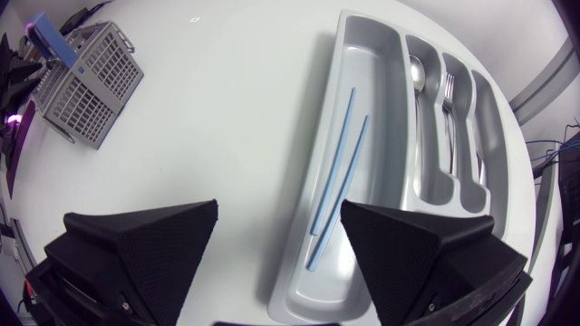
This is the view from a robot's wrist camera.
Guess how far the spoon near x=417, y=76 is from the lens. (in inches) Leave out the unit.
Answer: 8.9
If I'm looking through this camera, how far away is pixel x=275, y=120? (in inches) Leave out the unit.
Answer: 8.8
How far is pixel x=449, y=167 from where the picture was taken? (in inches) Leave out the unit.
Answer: 7.7
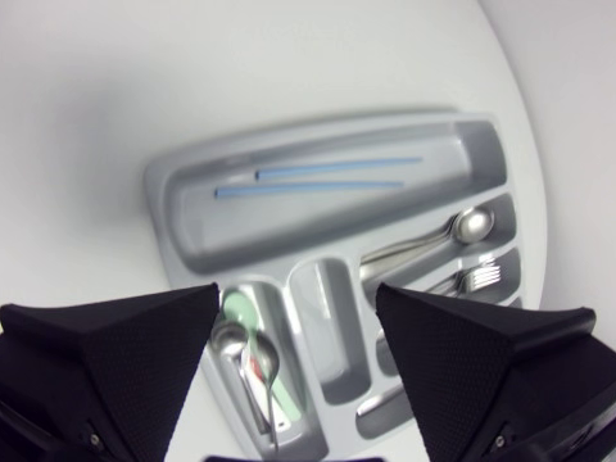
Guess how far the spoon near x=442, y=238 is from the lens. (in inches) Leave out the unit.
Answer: 11.5
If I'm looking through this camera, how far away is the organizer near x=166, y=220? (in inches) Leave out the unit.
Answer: 6.7
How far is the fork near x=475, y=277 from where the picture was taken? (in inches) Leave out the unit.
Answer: 12.1
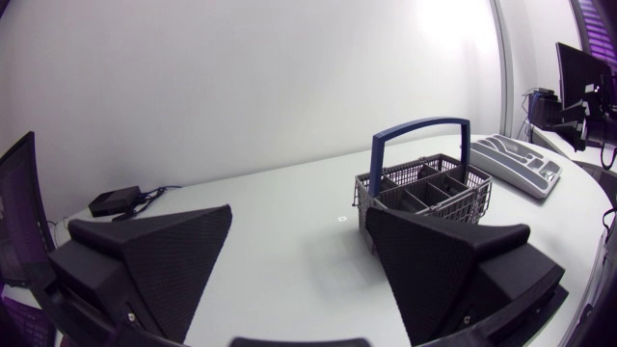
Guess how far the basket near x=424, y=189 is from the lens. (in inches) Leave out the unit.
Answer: 13.3
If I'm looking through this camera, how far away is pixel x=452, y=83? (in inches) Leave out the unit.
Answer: 32.9
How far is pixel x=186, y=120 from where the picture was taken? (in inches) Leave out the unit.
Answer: 27.3
